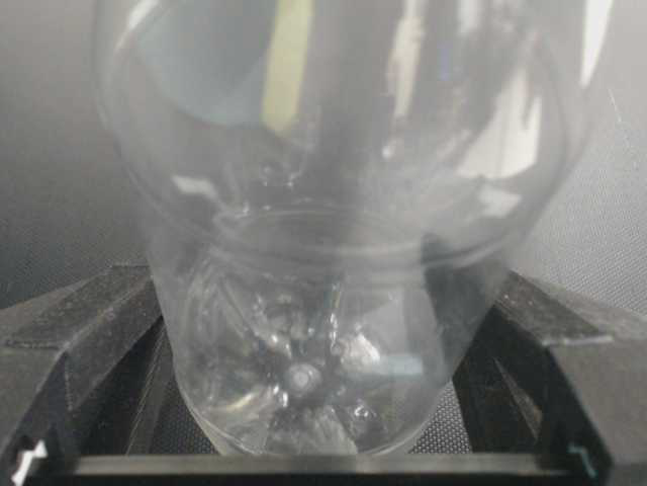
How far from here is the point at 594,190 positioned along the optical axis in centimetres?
18.2

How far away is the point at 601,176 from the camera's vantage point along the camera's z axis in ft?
0.606

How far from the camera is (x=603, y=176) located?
18.5 cm
